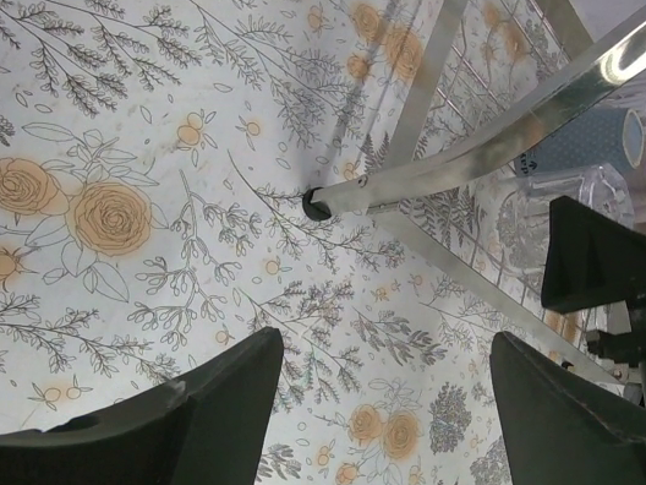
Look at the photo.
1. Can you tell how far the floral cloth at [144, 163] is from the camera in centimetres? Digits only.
26.0
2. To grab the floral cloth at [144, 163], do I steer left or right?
left
